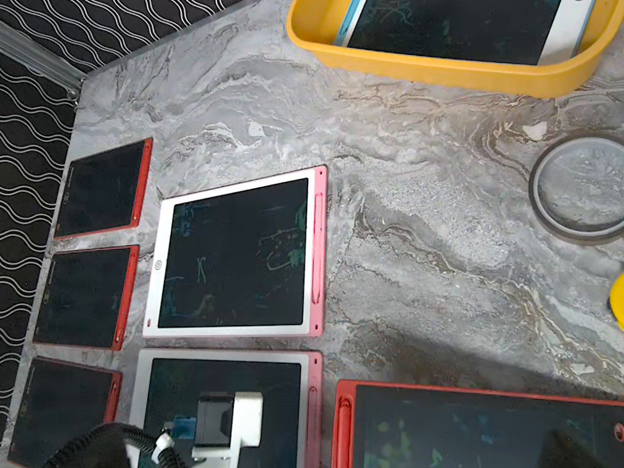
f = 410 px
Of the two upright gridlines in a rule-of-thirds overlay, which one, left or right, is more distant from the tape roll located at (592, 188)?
left
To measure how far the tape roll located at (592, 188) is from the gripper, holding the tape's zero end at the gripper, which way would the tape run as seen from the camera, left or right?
right
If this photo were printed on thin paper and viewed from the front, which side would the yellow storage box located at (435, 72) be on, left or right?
right
